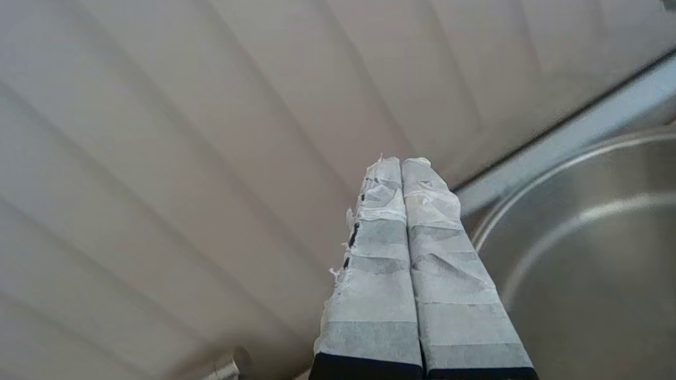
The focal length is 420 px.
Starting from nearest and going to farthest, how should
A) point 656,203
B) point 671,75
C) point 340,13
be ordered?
point 340,13
point 656,203
point 671,75

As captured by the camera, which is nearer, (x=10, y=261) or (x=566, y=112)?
(x=10, y=261)

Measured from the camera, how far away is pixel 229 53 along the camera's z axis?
0.32 metres

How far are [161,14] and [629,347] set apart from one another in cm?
44.1

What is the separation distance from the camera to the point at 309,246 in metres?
0.44

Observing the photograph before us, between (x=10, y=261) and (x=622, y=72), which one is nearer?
(x=10, y=261)

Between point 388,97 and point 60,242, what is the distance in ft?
0.99

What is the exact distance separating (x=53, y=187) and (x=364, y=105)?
0.841ft

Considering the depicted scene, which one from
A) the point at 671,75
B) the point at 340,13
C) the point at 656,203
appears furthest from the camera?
the point at 671,75

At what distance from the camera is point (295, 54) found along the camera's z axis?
336mm

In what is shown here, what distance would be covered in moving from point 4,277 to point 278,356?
0.28 m

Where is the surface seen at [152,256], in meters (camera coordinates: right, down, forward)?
(-0.168, 0.060, 0.392)

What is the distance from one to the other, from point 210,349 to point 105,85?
0.29 meters

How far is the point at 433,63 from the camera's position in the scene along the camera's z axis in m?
0.37

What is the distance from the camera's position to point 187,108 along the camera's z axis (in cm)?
33.6

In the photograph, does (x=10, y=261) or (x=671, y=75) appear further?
(x=671, y=75)

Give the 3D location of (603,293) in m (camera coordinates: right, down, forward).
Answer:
(0.241, 0.094, 0.363)

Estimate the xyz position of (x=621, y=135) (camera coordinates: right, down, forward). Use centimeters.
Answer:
(26.8, -5.2, 38.1)

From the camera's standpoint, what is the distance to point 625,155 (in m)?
0.38

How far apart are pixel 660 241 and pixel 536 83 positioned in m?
0.19

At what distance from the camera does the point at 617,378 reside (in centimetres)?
31.9

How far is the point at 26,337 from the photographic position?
398 millimetres

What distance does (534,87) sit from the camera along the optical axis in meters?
0.41
